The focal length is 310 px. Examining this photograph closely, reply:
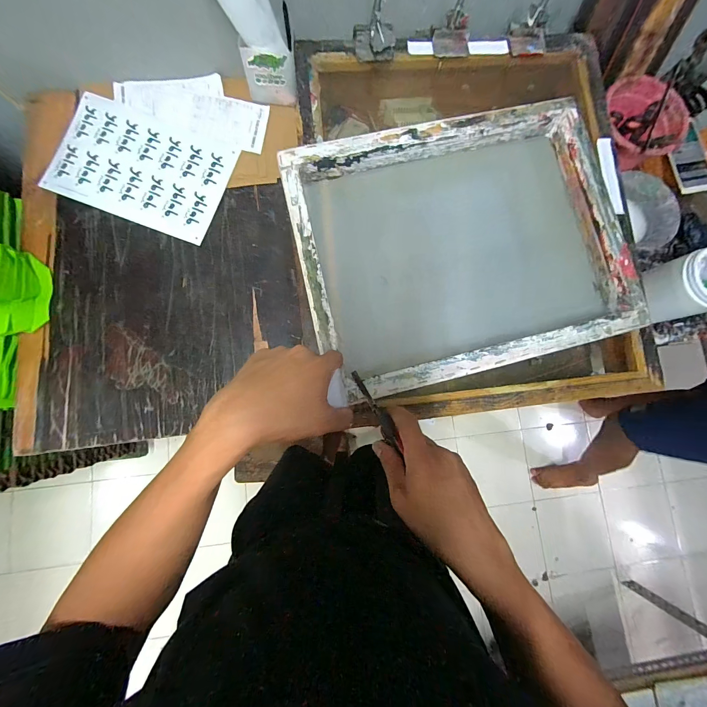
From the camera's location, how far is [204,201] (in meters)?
0.61

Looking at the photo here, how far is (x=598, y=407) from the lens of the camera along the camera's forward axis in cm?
136.4

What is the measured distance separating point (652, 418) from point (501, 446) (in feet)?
1.77

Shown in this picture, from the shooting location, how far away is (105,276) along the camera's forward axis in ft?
1.91

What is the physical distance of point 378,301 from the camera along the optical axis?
0.46 m

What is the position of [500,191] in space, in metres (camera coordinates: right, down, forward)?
(0.230, -0.254, 0.483)

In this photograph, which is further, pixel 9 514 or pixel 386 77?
pixel 9 514

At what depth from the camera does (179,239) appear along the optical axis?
1.955 ft

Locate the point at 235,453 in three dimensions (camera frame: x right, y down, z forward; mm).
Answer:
(-91, 77, 238)

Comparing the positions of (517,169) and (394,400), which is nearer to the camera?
(394,400)

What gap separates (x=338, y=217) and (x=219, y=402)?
327 mm

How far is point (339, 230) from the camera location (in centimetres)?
45.1

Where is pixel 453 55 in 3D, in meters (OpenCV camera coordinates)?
(0.163, -0.483, 0.500)

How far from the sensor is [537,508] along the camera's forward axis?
130.8 cm

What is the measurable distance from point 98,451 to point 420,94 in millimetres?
1282

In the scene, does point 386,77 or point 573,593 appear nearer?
point 386,77

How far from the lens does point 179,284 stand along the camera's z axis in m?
0.59

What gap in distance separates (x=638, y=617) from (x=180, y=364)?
1861 mm

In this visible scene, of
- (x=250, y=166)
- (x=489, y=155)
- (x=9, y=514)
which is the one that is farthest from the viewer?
(x=9, y=514)

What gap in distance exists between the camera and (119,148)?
0.60m

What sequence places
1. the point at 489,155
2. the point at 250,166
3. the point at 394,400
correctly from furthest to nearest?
the point at 250,166 > the point at 489,155 > the point at 394,400

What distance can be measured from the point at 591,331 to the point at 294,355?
39.8cm

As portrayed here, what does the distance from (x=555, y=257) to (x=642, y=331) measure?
172mm
